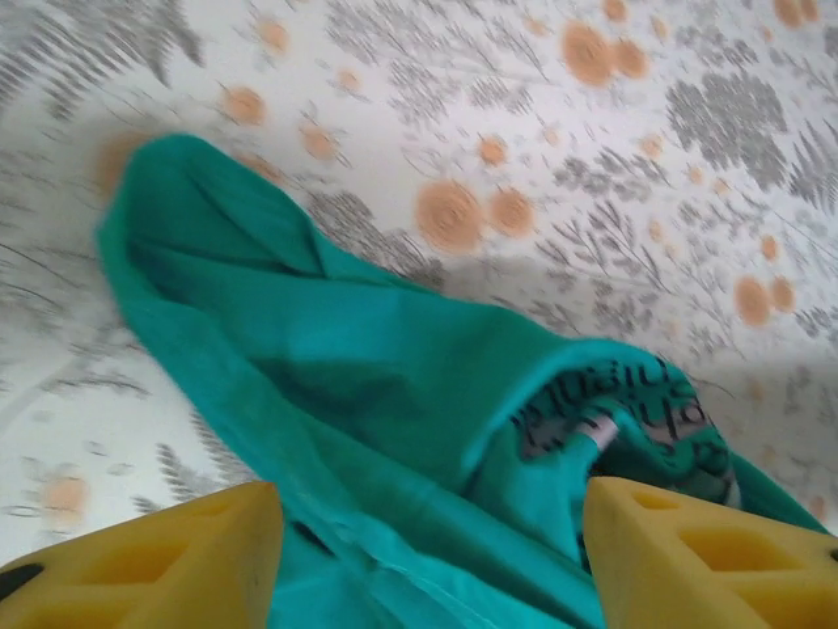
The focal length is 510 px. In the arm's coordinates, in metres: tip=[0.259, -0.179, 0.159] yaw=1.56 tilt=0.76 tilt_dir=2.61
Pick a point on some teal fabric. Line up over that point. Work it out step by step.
Teal fabric: pixel (394, 405)
Where the gripper would land: (321, 463)
Offset right in the image ≈ 0.038 m
Offset up in the image ≈ 0.019 m
Image right, in the arm's axes = (cos(yaw), sin(yaw)) = (cos(1.56), sin(1.56)) = (0.011, 1.000)
Image up, in the arm's axes = (-sin(yaw), cos(yaw)) = (-1.000, 0.011)
Move = offset right × image right + offset up × image up = 0.038 × (0.011, 1.000) + 0.019 × (-1.000, 0.011) = (-0.019, 0.038) m
Goal = tip + move = (0.259, -0.179) + (-0.019, 0.038) = (0.240, -0.141) m
Distance to move = √((-0.019)² + 0.038²) = 0.042 m
Lined up to begin with (within 0.02 m)? 0.042 ≥ 0.02, so no
